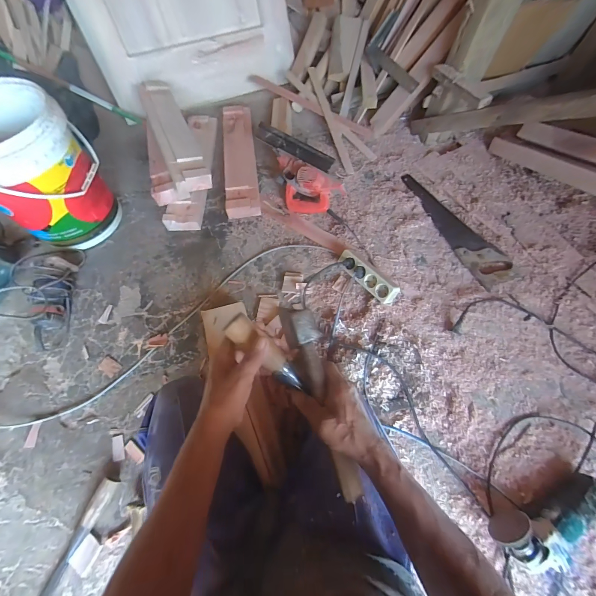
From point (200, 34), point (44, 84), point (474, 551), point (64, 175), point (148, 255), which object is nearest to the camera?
point (474, 551)

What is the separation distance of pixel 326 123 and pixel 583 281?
1.013 m

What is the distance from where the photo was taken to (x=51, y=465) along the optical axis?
68.2cm

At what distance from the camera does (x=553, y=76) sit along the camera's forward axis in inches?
46.36

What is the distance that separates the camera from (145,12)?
41.74 inches

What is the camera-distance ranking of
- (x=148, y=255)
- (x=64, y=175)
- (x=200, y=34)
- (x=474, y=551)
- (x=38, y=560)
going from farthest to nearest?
(x=200, y=34) > (x=148, y=255) > (x=64, y=175) > (x=38, y=560) > (x=474, y=551)

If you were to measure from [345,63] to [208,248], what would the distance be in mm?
960

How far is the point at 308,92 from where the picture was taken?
120.1cm

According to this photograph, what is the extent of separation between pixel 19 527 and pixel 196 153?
1.086 meters

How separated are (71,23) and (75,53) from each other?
0.300 ft

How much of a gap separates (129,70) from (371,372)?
1416mm

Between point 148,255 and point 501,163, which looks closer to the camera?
point 148,255

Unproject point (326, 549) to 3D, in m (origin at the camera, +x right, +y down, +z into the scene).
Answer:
(0.036, 0.322, 0.369)

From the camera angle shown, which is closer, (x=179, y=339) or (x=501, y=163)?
(x=179, y=339)

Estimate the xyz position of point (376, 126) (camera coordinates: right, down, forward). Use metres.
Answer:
(0.316, -0.687, 1.155)

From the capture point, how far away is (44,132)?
69.2 centimetres

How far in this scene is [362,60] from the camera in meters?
1.157

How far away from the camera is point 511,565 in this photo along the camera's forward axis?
23.75 inches

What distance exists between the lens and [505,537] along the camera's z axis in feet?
1.896

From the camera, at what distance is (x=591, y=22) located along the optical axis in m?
1.033

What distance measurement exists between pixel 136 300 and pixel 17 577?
64.2cm

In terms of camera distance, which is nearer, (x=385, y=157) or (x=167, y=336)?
(x=167, y=336)

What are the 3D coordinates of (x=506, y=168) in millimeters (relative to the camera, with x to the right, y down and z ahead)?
(747, -466, 1034)
